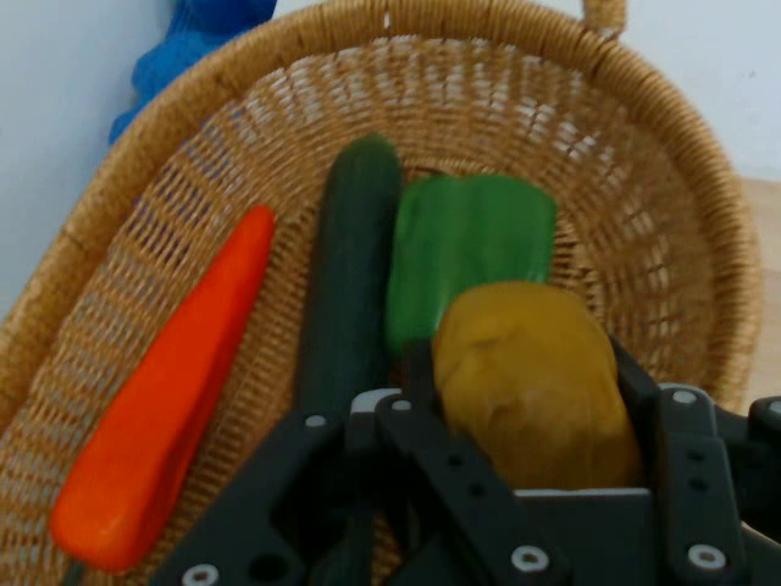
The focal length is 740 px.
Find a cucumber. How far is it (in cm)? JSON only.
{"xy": [343, 354], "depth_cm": 27.4}
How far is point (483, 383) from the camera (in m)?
0.154
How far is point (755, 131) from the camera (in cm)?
36.8
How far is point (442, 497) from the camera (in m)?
0.108
